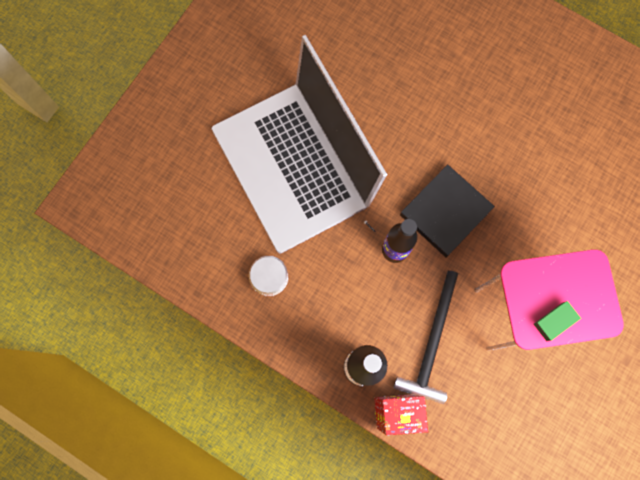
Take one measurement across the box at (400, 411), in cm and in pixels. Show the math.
Real size: about 6.7 cm
Edges: (399, 396), (402, 433)
Size in pixels = sqrt((402 - 399)^2 + (433 - 396)^2) = 37 px
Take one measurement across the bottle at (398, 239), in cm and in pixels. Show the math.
Real size: about 5.6 cm
Edges: (388, 234), (413, 246)
Size in pixels = sqrt((413 - 388)^2 + (246 - 234)^2) = 28 px
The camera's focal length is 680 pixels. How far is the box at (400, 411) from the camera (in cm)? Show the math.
Distance from the camera = focal length * real size / size in pixels = 680 * 6.7 / 37 = 123.1 cm
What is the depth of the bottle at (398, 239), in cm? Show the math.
Distance from the camera = focal length * real size / size in pixels = 680 * 5.6 / 28 = 136.0 cm
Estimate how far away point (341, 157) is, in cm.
152.2
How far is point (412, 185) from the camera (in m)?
1.550
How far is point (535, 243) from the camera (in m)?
1.524
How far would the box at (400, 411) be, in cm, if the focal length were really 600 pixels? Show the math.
Distance from the camera = focal length * real size / size in pixels = 600 * 6.7 / 37 = 108.6 cm
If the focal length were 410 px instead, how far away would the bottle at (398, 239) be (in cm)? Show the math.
Distance from the camera = focal length * real size / size in pixels = 410 * 5.6 / 28 = 82.0 cm
